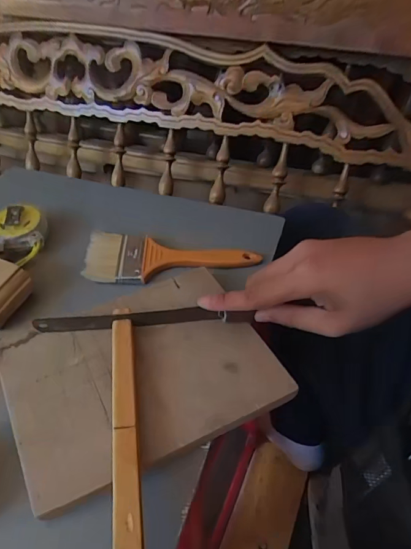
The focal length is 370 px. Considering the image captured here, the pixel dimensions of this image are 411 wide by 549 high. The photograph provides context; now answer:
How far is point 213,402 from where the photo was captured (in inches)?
10.99

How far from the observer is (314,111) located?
71.1cm

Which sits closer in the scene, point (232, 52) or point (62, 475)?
point (62, 475)

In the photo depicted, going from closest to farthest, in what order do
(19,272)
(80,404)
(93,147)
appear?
(80,404)
(19,272)
(93,147)

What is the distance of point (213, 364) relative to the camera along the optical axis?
0.993 feet

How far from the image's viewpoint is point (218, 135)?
0.760m

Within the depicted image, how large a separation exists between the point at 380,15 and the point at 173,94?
1.114ft

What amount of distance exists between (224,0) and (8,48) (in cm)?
43.6

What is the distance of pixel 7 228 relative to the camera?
409 millimetres

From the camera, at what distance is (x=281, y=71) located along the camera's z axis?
0.714m

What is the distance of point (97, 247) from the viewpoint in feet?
1.367

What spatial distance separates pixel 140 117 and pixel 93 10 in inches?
7.23

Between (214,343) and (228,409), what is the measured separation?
0.062 m

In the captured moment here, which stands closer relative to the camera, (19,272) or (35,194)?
(19,272)

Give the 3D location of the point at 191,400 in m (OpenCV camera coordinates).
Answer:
(-0.012, 0.104, 0.277)

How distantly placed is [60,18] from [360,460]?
0.893m

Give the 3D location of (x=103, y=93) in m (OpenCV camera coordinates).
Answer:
(-0.207, -0.335, 0.783)

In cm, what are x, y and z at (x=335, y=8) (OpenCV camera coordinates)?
(19.5, -39.6, 69.3)

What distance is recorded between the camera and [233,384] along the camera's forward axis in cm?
29.2

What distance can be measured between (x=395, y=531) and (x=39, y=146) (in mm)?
985

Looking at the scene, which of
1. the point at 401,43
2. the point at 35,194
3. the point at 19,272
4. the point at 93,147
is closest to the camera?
the point at 19,272

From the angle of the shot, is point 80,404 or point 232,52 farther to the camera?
point 232,52

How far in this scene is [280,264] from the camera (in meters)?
0.311
